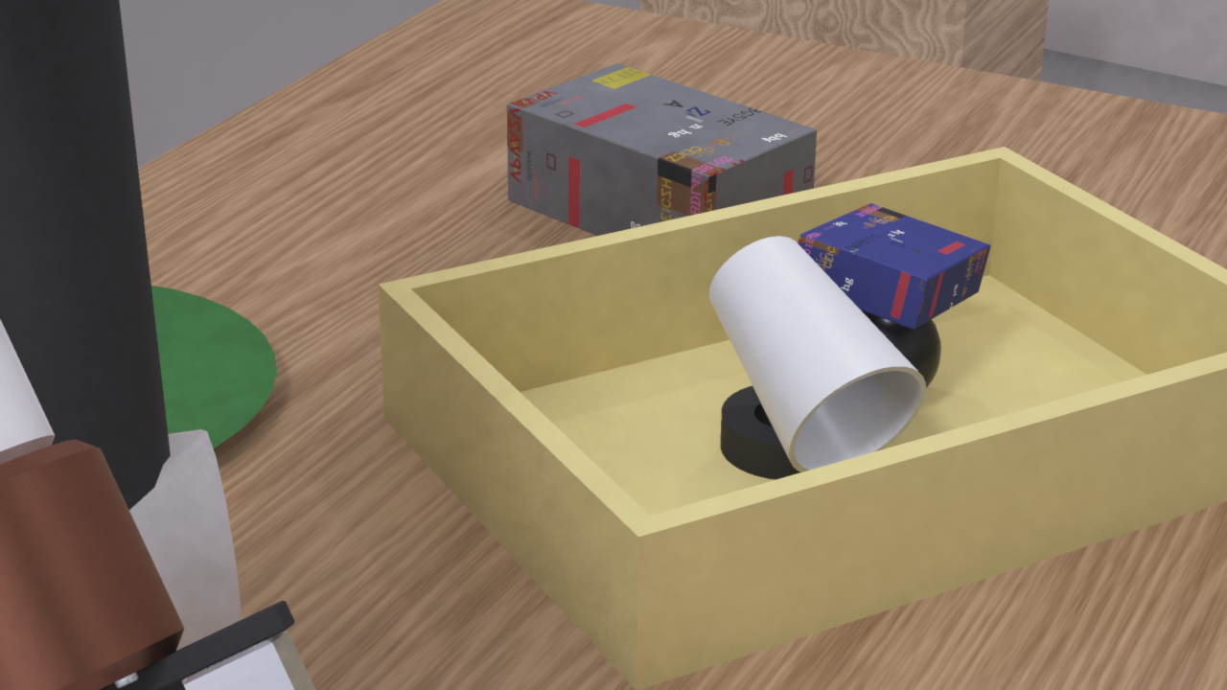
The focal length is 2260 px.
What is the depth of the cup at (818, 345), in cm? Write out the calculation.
Actual span: about 6.2 cm
Edge pixels: (749, 380), (869, 320)
Span in the image = sqrt((869 - 749)^2 + (380 - 320)^2) = 134 px
Distance from the camera = focal length * actual span / span in the image = 2260 * 6.2 / 134 = 104.6 cm
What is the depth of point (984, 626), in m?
0.977
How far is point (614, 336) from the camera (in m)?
1.170
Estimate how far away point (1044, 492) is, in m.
1.005
